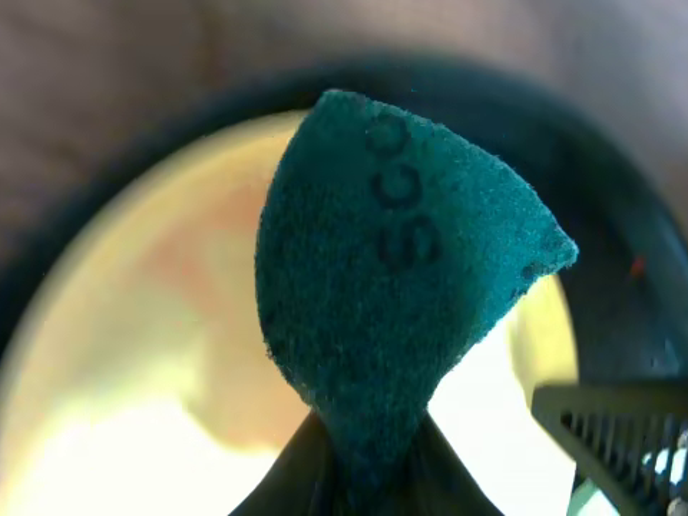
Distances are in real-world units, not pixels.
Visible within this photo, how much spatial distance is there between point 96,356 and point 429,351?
95mm

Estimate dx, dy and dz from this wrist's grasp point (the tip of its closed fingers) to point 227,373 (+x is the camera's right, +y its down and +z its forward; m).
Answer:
(-0.039, 0.001, 0.046)

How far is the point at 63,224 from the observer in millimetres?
128

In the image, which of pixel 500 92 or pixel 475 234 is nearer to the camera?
pixel 475 234

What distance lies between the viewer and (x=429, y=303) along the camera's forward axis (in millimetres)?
74

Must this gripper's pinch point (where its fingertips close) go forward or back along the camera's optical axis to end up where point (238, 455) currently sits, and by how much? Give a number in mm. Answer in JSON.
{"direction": "forward", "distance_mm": 46}

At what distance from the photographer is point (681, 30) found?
295 mm

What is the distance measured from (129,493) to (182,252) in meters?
0.07

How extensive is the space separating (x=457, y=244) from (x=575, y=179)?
0.576 ft

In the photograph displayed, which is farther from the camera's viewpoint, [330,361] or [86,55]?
[86,55]

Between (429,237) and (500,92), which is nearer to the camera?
(429,237)

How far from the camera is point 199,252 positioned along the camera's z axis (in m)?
0.14

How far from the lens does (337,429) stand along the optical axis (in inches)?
2.91

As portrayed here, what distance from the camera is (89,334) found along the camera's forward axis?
125mm

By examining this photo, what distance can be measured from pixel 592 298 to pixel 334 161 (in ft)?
0.65

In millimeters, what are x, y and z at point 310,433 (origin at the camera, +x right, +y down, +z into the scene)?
(-5, 28, 76)

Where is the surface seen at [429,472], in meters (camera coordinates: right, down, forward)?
(0.012, 0.030, 0.064)

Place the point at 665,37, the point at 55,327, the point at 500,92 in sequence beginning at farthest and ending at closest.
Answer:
the point at 665,37
the point at 500,92
the point at 55,327

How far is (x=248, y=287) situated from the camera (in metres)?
0.15

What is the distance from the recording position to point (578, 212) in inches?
8.75

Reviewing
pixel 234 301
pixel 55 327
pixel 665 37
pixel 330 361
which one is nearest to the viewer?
pixel 330 361

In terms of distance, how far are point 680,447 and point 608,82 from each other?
20.2 centimetres

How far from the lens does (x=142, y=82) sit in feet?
0.46

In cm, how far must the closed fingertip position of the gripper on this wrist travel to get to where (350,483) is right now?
2.2

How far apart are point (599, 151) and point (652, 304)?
93 mm

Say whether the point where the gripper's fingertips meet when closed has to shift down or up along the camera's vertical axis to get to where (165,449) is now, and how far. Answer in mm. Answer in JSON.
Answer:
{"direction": "down", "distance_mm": 19}

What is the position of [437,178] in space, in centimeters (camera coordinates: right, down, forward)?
(1.6, -1.3, 7.6)
